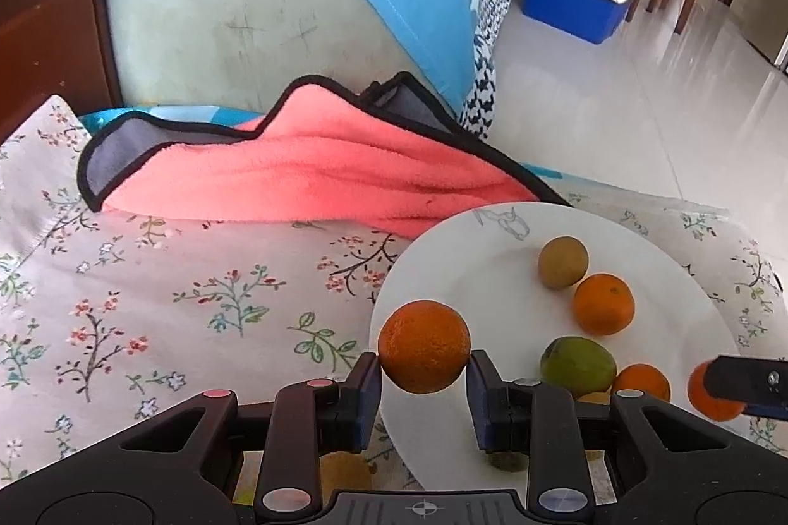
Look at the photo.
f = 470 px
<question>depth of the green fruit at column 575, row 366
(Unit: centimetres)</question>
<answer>19.2 cm</answer>
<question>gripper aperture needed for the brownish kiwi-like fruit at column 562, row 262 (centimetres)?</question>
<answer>3.0 cm</answer>
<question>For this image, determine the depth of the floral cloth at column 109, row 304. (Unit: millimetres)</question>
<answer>205 mm</answer>
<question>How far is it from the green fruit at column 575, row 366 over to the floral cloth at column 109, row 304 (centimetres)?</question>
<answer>23.0 cm</answer>
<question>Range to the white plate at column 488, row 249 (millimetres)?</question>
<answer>256 mm</answer>
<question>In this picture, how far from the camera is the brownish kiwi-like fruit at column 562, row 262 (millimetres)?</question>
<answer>239 mm</answer>
